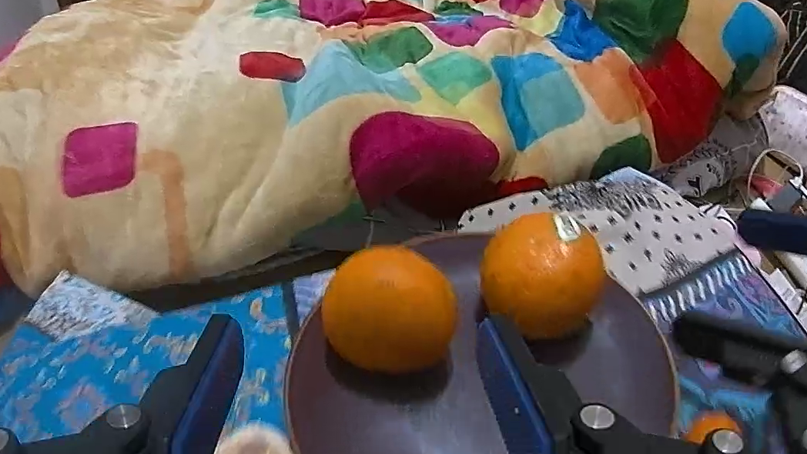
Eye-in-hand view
To reach the patterned cloth at [152, 138], the big orange at [388, 305] would have to move horizontally in the image, toward the left.
the depth move for the big orange at [388, 305] to reach the patterned cloth at [152, 138], relative to the camera, is farther
In image terms, the vertical direction the big orange at [388, 305] must move to reach the patterned cloth at [152, 138] is up.
